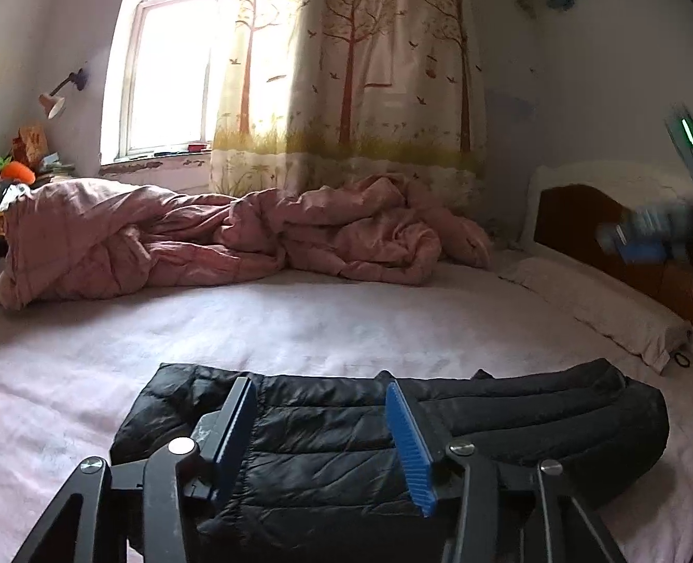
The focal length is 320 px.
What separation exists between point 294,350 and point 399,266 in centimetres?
43.8

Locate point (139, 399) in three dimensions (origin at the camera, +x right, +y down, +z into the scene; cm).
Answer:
(-15.1, 8.5, 18.6)

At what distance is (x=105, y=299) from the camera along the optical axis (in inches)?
21.43

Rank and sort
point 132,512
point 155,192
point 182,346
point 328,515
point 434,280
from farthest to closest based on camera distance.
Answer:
point 434,280 > point 155,192 > point 182,346 > point 328,515 > point 132,512

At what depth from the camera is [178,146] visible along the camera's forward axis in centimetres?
127.9

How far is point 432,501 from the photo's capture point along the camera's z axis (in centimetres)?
6.3

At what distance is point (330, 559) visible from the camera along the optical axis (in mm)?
135

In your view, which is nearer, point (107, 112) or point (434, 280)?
point (434, 280)

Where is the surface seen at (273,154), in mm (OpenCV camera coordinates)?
(-293, -530, 1220)

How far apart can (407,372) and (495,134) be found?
1.390m

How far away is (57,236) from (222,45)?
1.124m

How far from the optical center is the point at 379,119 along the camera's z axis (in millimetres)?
1191

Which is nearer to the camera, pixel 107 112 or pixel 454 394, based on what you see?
pixel 454 394

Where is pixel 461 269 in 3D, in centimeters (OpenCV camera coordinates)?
(38.3, -4.5, 101.1)

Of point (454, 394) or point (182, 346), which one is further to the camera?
point (182, 346)

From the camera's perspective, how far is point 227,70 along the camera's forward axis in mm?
1039

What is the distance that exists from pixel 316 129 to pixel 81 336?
1134 mm

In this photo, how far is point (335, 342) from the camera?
519 millimetres

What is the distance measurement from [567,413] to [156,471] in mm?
348

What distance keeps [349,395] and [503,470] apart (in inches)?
7.88

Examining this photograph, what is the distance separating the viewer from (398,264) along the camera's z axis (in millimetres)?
826

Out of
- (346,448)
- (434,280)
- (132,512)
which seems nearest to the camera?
(132,512)

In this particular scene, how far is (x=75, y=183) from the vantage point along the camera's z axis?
498mm
